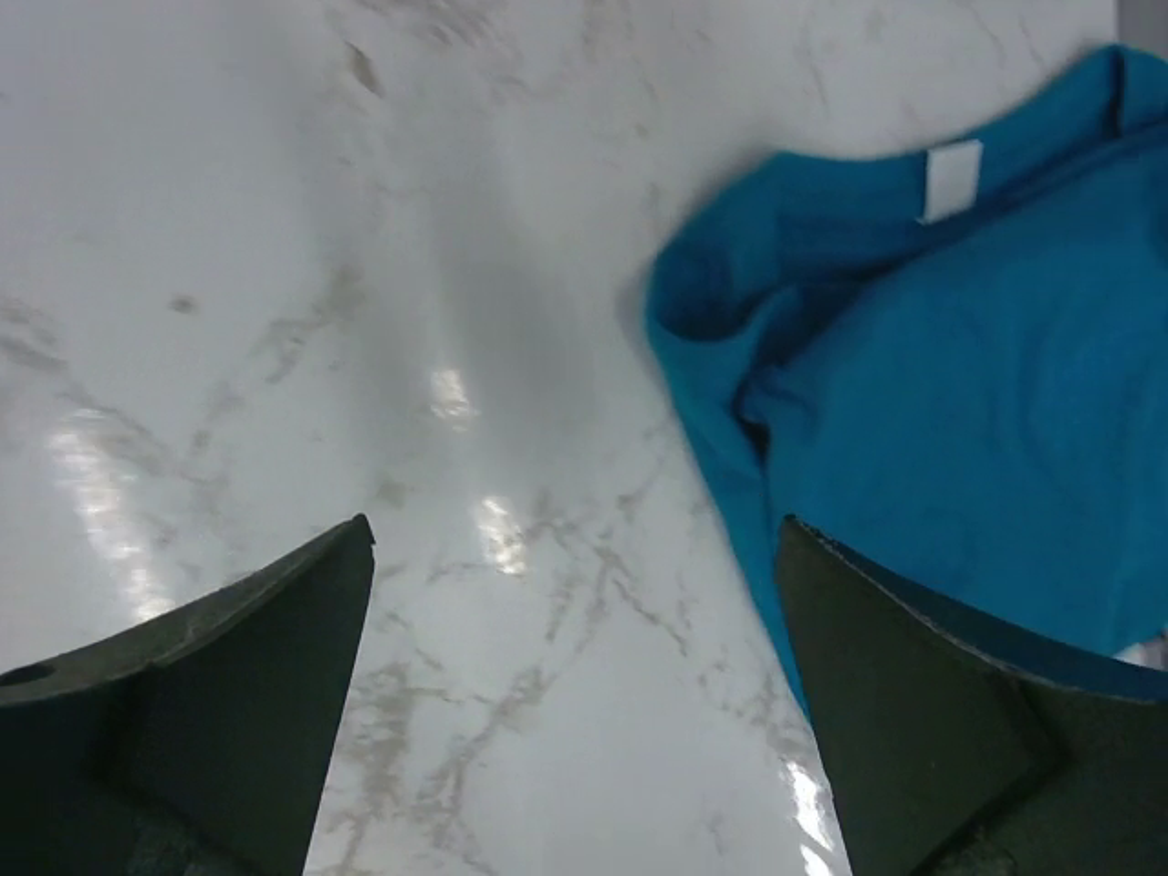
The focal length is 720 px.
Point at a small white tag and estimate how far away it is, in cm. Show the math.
Position in the image: (951, 179)
Endpoints: (948, 216), (955, 143)
Apparent span = √((955 - 948)² + (216 - 143)²) = 73 px
Real span ≈ 2.4 cm
Distance = focal length · real span / apparent span = 720 · 2.4 / 73 = 23.7 cm
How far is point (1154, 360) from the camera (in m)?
0.274
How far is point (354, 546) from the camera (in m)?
0.138
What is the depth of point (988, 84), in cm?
25.6
